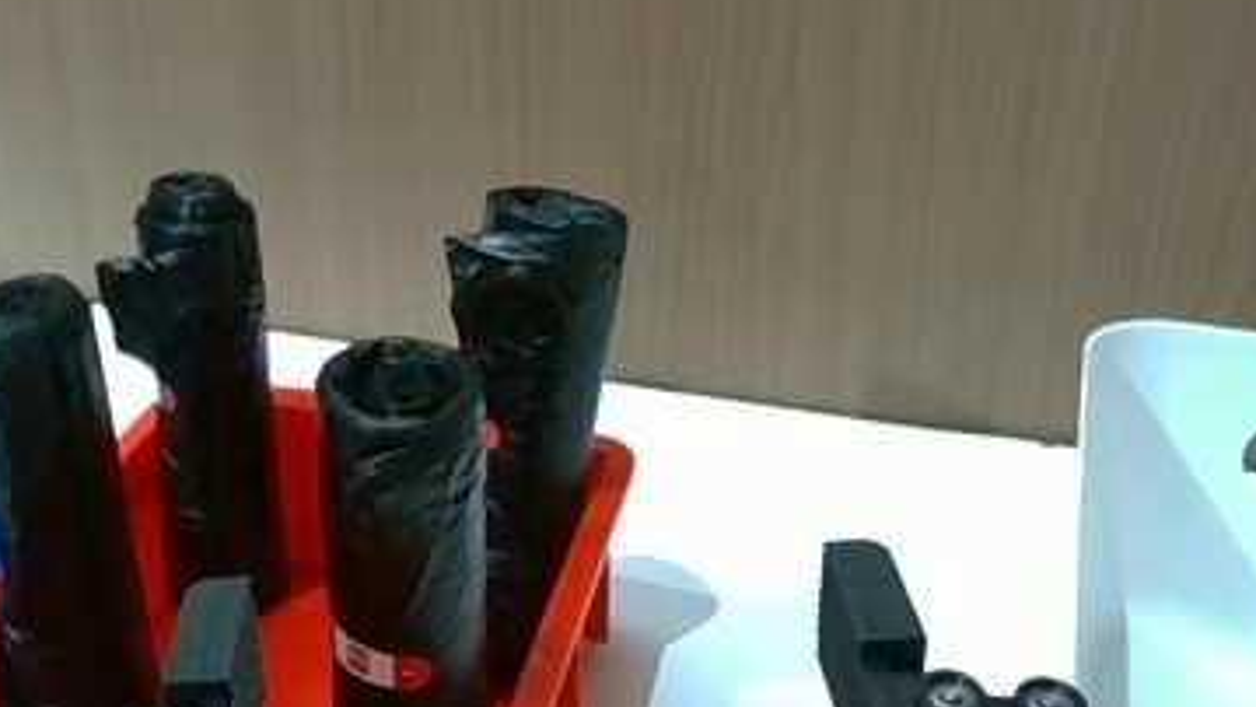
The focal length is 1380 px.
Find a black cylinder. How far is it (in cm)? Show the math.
Pixel: (400, 404)
Edges: (335, 627), (482, 624)
Size in the image = √((482 - 335)² + (627 - 624)²) = 147 px
Physical size ≈ 3.7 cm
Depth = focal length · physical size / size in the image = 1380 · 3.7 / 147 = 34.7 cm
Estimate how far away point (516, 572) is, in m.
0.449
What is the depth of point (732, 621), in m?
0.503
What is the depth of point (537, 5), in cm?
60.8
